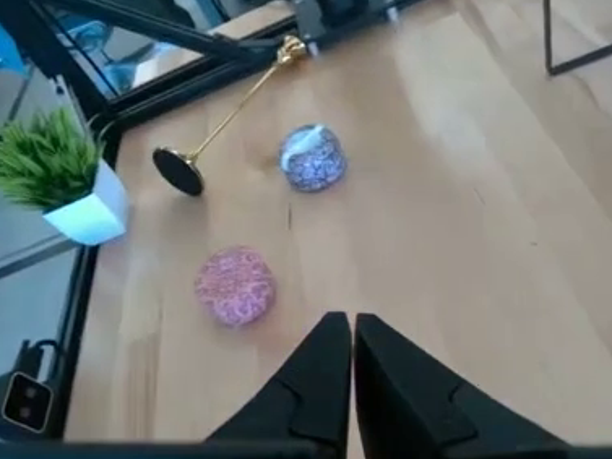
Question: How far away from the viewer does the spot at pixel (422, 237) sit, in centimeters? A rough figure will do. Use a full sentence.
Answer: From the viewpoint of this photo, the spot at pixel (422, 237) is 43 cm away.

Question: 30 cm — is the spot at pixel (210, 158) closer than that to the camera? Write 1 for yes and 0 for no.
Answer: 0

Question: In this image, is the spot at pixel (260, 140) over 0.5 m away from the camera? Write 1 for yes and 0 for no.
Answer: 1

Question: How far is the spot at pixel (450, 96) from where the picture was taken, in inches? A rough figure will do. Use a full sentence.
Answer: The camera sees the spot at pixel (450, 96) at a depth of 21 in.

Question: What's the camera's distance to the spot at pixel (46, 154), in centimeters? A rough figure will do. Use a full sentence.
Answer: The spot at pixel (46, 154) sits 51 cm from the camera.

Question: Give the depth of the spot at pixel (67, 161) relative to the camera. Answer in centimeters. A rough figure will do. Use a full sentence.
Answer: From the lens, the spot at pixel (67, 161) is about 52 cm away.

